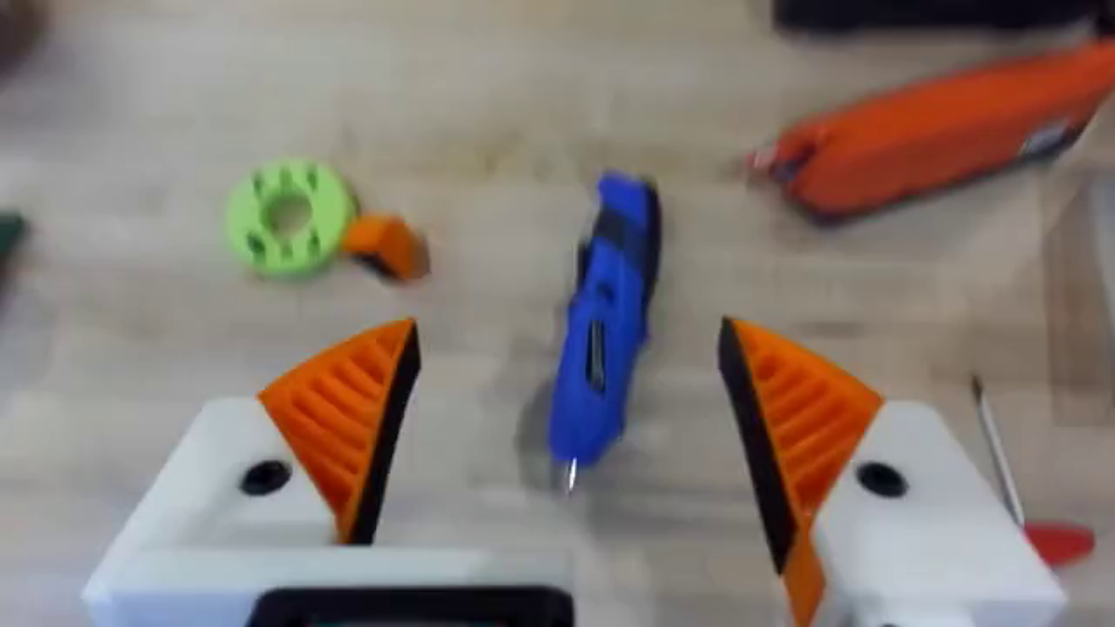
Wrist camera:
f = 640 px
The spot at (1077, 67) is 9.7 cm above the table.
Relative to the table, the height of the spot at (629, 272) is 4.0 cm.
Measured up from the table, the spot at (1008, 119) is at 8.8 cm.
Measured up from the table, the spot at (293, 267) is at 2.0 cm.
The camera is 44.0 cm above the table.
